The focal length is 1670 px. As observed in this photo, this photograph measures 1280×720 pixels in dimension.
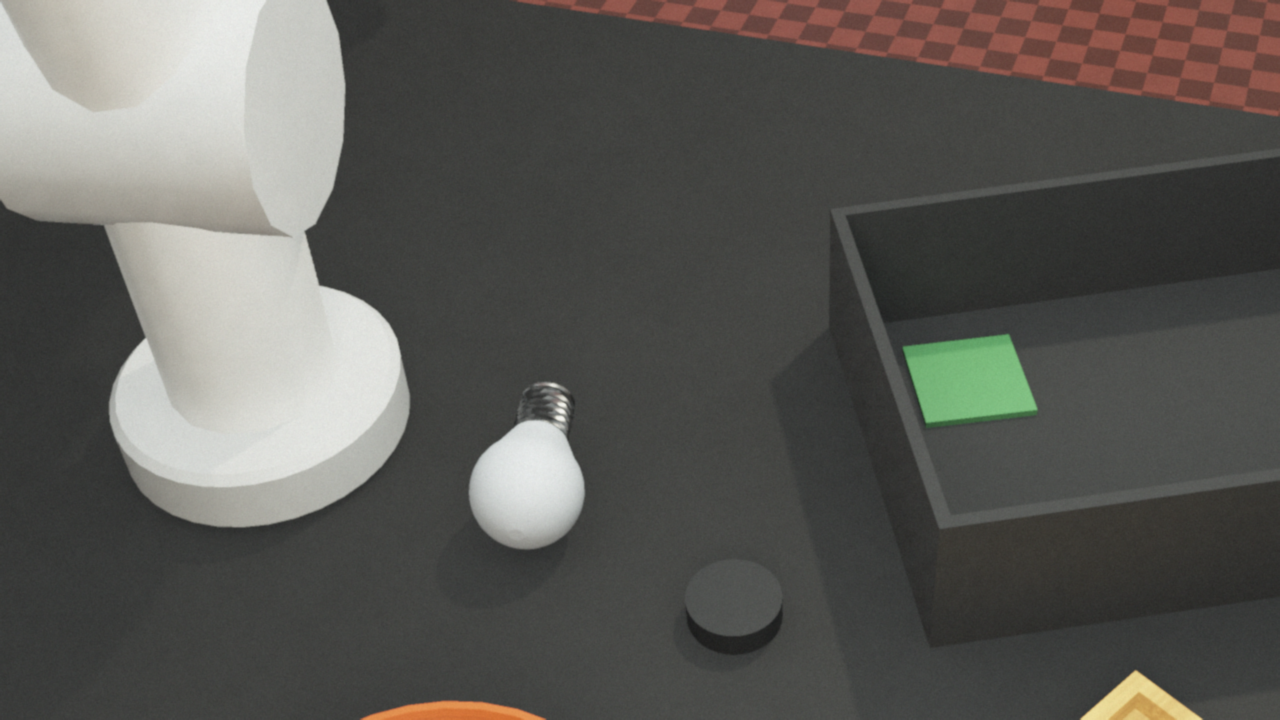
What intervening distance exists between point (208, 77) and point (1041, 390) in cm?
40.5

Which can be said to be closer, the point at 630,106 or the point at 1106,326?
the point at 1106,326

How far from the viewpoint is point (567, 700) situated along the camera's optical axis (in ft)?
2.233

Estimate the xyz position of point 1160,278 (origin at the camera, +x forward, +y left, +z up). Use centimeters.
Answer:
(83.0, -25.9, 4.1)

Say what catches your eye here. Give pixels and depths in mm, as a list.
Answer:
- tile (968, 381): 788 mm
- cap (734, 606): 693 mm

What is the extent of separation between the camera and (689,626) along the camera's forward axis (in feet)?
2.295

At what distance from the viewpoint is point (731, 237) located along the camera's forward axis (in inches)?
34.97

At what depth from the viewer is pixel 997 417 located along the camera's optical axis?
77.3 centimetres

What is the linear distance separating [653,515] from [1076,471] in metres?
0.191

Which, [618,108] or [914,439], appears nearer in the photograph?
[914,439]

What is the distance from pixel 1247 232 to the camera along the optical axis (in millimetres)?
816

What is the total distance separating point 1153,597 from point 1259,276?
22.7 cm

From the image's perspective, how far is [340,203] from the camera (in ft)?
3.064

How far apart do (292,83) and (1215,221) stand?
0.444 meters

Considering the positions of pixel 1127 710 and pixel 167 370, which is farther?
pixel 167 370

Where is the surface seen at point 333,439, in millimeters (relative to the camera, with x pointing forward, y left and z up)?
(750, 138, -36)

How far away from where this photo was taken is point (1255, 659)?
2.204 feet

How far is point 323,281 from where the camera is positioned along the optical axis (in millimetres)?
886
